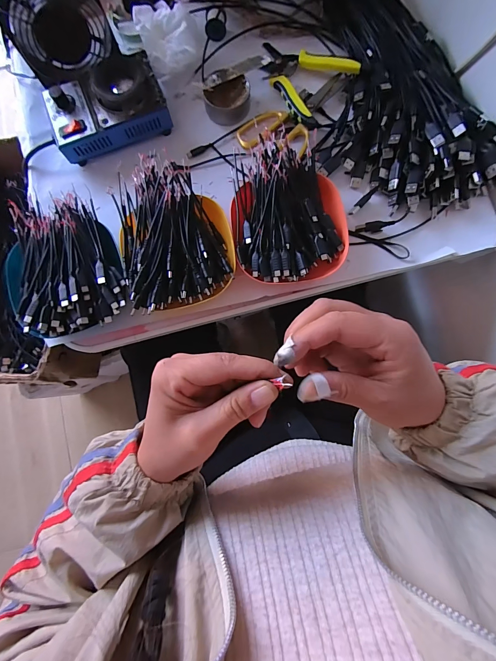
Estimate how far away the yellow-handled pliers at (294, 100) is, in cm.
43.7
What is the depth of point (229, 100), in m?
0.414
